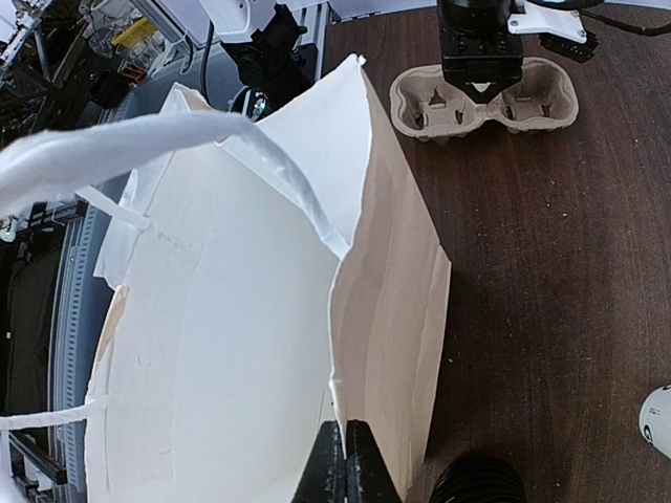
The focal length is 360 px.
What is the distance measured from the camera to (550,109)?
34.7 centimetres

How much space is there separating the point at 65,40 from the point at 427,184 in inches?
170.41

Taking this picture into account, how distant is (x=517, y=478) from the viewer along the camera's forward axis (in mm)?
248

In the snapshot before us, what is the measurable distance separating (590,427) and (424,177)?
0.325 metres

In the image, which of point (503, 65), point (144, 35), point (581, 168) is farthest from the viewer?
point (144, 35)

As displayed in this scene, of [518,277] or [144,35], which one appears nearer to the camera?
[518,277]

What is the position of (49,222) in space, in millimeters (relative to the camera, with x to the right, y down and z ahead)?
(-659, -59, 616)

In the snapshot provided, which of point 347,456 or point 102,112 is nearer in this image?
point 347,456

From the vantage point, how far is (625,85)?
33.1cm

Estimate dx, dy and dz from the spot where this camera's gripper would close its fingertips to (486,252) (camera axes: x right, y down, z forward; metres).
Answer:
(0.148, -0.051, 0.252)

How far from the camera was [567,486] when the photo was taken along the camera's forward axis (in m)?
0.251

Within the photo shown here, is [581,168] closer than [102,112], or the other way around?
[581,168]

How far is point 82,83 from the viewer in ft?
8.085

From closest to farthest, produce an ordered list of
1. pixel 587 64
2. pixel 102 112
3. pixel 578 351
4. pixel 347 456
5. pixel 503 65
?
pixel 347 456 < pixel 503 65 < pixel 578 351 < pixel 587 64 < pixel 102 112

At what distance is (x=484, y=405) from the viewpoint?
0.305 metres

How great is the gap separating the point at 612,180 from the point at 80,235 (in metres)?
0.868

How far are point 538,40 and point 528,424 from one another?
19.12 inches

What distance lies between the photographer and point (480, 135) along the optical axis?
0.379m

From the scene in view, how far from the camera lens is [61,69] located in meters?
2.565

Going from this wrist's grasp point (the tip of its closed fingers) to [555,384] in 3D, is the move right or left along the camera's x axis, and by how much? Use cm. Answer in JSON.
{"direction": "right", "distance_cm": 20.8}

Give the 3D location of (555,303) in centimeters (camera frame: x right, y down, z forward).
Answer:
(21.4, 5.4, 30.8)

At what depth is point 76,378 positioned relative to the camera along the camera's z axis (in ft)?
1.599

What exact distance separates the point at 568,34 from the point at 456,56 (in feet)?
0.327

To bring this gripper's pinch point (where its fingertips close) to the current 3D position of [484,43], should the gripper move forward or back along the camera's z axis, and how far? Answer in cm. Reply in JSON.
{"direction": "forward", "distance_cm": 13.6}

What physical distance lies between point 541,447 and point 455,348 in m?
0.141

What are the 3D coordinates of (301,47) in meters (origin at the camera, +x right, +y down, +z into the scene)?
(-0.062, -0.317, 0.497)

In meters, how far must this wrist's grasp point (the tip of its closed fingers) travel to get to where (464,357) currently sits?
0.267
